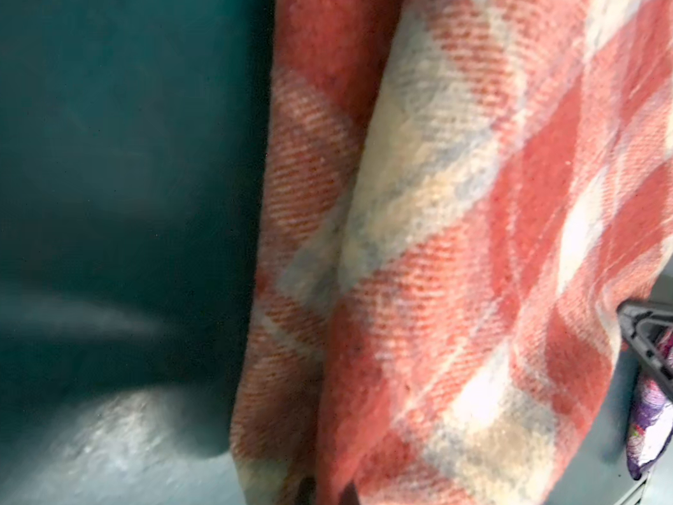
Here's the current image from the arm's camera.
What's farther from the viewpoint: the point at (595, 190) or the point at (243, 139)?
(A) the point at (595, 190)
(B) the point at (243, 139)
A
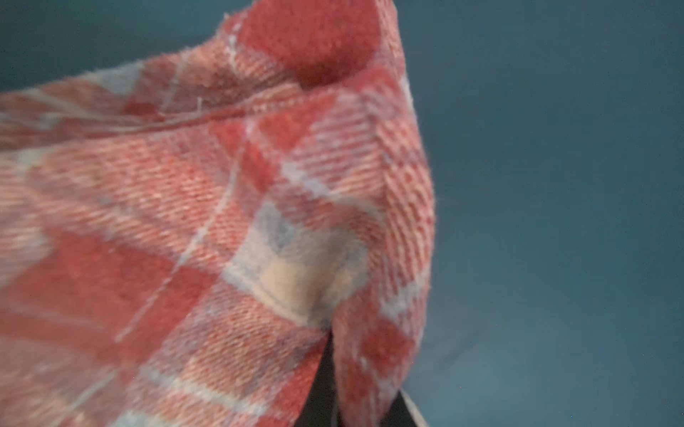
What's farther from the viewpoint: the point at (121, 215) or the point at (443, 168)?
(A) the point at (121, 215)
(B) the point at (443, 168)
B
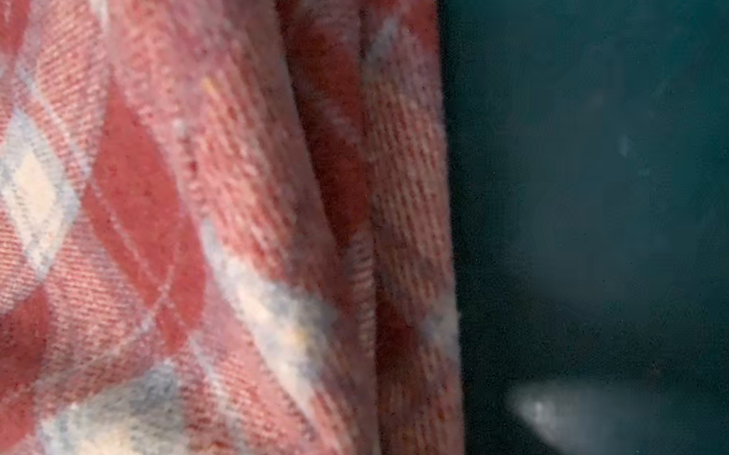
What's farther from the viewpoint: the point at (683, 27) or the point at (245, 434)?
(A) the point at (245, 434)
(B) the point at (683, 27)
A
